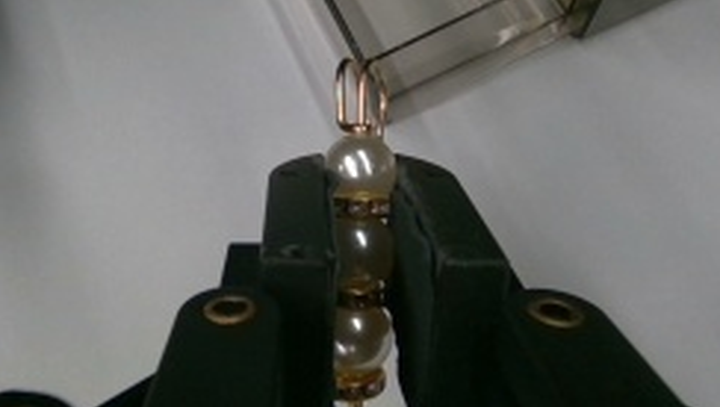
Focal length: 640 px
the spot at pixel (461,7) camera range = 20.2 centimeters
range the pearl hairpin seen at (361,293) to the spot at pixel (237,305) = 2.6 centimeters
farther from viewpoint the spot at pixel (473,22) vs the pearl hairpin seen at (361,293) = The spot at pixel (473,22)
